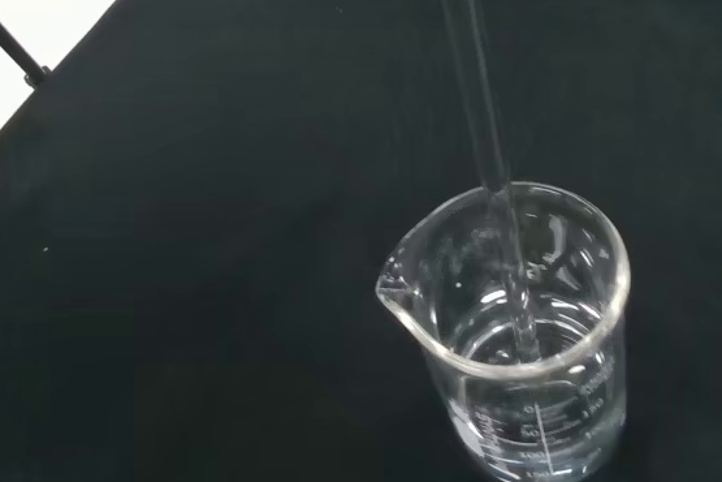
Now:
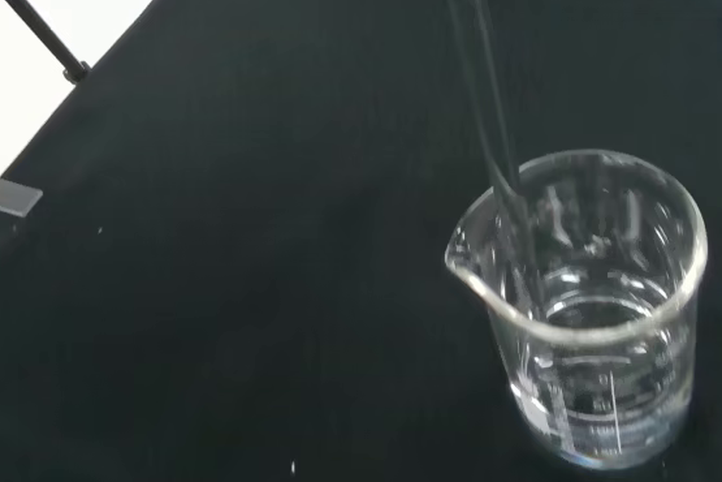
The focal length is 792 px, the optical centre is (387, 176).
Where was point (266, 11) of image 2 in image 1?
[218, 24]
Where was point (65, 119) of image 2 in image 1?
[14, 134]
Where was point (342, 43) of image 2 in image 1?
[294, 58]
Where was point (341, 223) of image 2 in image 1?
[288, 242]
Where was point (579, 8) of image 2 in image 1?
[527, 24]
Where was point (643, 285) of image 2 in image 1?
[576, 307]
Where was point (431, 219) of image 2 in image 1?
[377, 238]
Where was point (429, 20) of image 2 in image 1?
[381, 35]
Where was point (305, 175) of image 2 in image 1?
[253, 192]
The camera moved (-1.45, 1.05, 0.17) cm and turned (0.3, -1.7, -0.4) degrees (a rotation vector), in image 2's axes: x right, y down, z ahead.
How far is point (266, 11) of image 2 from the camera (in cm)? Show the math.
In image 1: (218, 24)
Lens distortion: small
Without the rotation = (218, 24) rotated by (-0.3, 1.7, 0.4) degrees = (244, 28)
Shift in x = 244 - 266 = -22 px
Pixels from centre = 244 - 387 = -143 px
Depth = (focal length * move right - pixels from centre * move ahead) / shift = (792 * (-1.45) - (-143) * 0.17) / (-22) = (-1148.4 - (-24.31)) / (-22) = -1124.09 / (-22) = 51.1 cm
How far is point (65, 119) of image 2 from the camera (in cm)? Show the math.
In image 1: (14, 134)
Lens distortion: small
Without the rotation = (14, 134) rotated by (-0.3, 1.7, 0.4) degrees = (43, 136)
Shift in x = 43 - 65 = -22 px
Pixels from centre = 43 - 387 = -344 px
Depth = (focal length * move right - pixels from centre * move ahead) / shift = (792 * (-1.45) - (-344) * 0.17) / (-22) = (-1148.4 - (-58.48)) / (-22) = -1089.92 / (-22) = 49.5 cm
